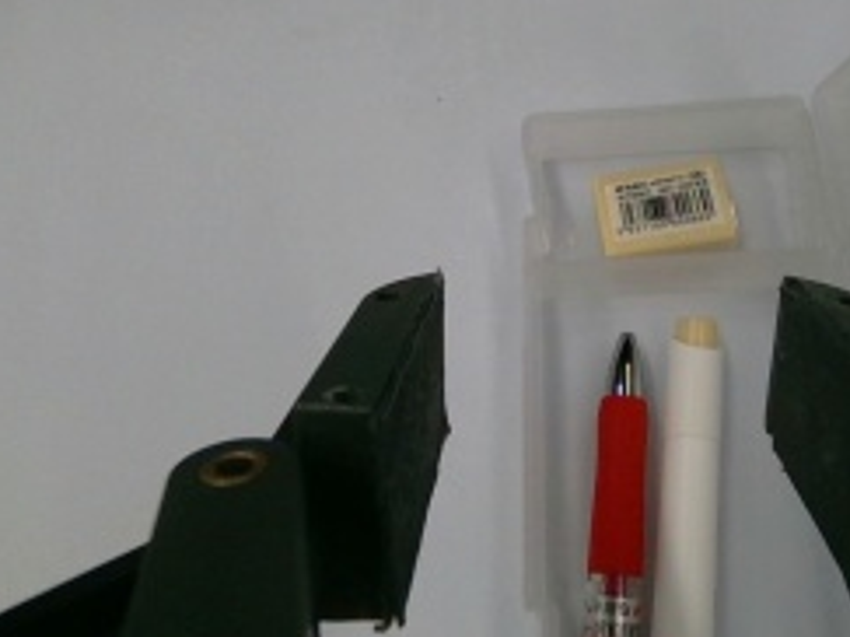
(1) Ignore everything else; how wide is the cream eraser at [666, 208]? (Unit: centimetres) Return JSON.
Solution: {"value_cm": 3.1}
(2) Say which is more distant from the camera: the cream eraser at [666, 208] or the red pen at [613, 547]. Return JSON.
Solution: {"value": "cream eraser"}
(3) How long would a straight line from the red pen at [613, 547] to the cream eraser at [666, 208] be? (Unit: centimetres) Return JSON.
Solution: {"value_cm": 8.0}
